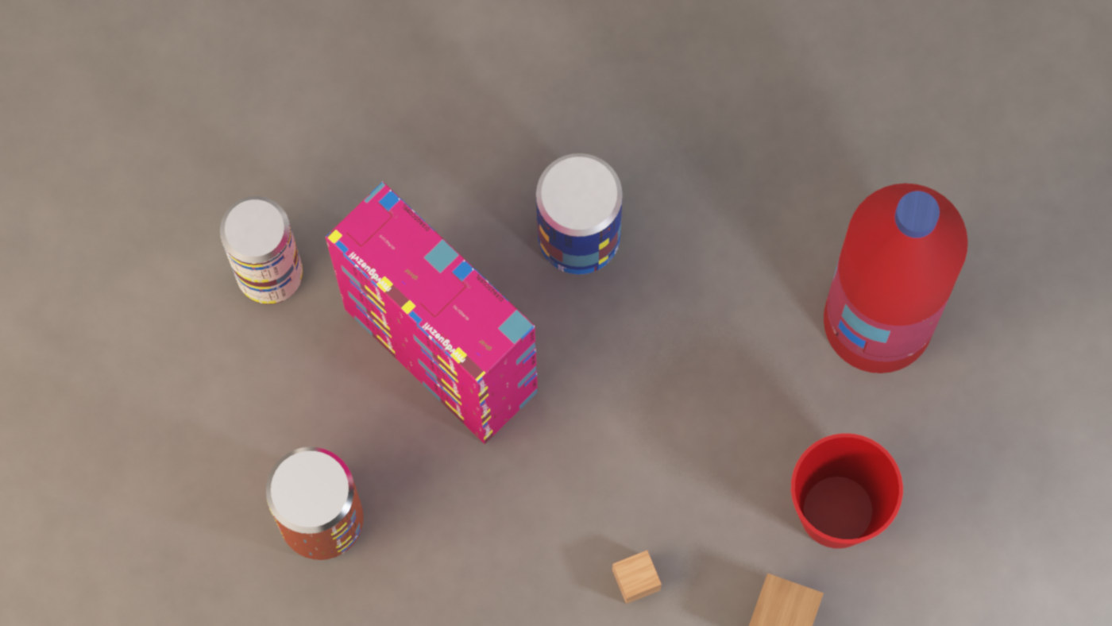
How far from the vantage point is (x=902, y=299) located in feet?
7.901

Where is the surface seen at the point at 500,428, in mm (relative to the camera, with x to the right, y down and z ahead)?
(-44, 91, 2620)

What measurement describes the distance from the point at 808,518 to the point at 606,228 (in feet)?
0.922

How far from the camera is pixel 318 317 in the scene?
264.6 centimetres

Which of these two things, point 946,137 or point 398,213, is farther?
point 946,137

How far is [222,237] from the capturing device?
8.288 feet

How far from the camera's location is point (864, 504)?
2603 mm

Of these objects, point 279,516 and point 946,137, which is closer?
point 279,516

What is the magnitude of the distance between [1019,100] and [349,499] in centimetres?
64.5

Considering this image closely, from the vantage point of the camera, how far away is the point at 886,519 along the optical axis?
2.520m

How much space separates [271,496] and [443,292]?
0.686ft

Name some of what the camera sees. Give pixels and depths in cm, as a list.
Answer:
- cup (846,489): 260.5 cm

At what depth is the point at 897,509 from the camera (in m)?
2.511

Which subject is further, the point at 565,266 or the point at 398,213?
the point at 565,266

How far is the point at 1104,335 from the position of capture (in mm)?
2639

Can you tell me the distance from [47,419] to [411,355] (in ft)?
0.995

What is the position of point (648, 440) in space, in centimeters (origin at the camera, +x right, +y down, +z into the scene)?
(7.3, 10.0, 262.0)

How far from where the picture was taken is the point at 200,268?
2656 millimetres
